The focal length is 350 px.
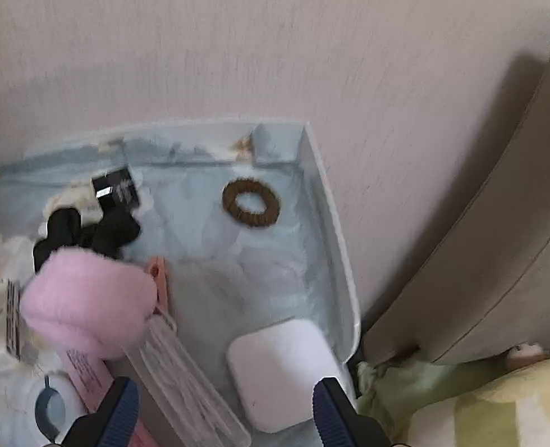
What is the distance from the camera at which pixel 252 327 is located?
7.93 inches

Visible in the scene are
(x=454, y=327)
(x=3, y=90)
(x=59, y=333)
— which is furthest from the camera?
(x=454, y=327)

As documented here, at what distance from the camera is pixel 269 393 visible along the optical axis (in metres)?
0.167

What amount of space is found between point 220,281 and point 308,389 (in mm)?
90

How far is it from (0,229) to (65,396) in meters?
0.175

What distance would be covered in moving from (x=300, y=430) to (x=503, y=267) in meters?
0.233

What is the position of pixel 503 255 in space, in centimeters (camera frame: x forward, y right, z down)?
(26.3, 20.8, 1.6)

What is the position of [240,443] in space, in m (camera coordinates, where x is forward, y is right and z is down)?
(0.147, -0.015, 0.109)

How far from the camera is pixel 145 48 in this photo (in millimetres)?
214

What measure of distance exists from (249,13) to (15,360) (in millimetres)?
279

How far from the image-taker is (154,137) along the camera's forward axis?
0.899 feet

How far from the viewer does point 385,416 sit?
1.389ft

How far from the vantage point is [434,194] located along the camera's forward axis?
14.00 inches

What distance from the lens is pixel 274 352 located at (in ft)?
0.605

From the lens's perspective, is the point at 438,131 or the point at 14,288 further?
the point at 438,131

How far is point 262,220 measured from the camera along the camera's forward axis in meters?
0.252

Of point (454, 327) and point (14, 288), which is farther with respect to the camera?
point (454, 327)
